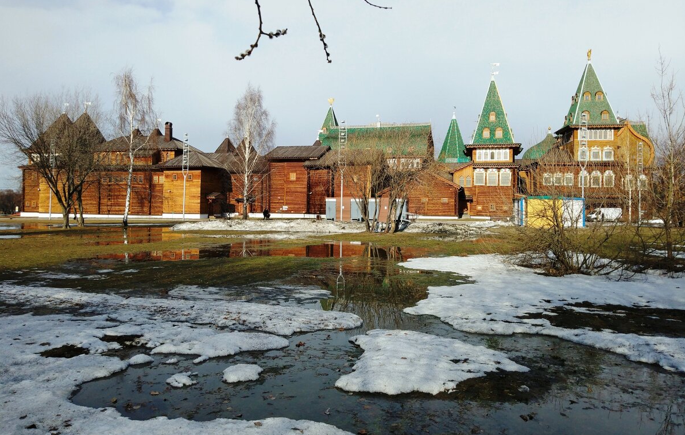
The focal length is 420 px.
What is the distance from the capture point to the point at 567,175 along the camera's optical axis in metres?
12.2

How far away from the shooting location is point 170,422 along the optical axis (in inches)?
139

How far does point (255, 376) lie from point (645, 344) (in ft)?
17.0

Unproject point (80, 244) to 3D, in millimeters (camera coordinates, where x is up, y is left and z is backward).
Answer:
(-1263, 12372, -19632)

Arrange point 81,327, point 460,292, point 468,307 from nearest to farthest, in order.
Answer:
point 81,327 < point 468,307 < point 460,292

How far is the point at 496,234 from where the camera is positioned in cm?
1292

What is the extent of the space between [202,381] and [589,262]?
1116cm

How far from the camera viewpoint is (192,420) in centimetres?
357

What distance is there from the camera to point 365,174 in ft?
97.7

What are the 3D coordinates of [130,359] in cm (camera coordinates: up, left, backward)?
(-173, 258, -505)

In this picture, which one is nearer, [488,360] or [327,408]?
[327,408]

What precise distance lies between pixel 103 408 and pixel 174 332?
230cm

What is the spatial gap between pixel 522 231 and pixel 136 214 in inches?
2113

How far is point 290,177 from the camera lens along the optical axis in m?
51.3

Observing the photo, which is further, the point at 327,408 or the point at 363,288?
the point at 363,288

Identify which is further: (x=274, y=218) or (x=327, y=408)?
(x=274, y=218)

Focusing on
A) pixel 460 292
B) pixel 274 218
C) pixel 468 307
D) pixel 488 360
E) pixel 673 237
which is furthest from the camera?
pixel 274 218

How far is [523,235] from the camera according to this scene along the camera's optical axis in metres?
11.6

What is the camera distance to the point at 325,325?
6679 mm

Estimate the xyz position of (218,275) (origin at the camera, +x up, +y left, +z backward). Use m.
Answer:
(-1.59, 3.41, -11.43)

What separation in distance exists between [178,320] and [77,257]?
413 inches

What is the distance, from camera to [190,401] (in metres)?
4.00

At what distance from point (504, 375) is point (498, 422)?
45.9 inches
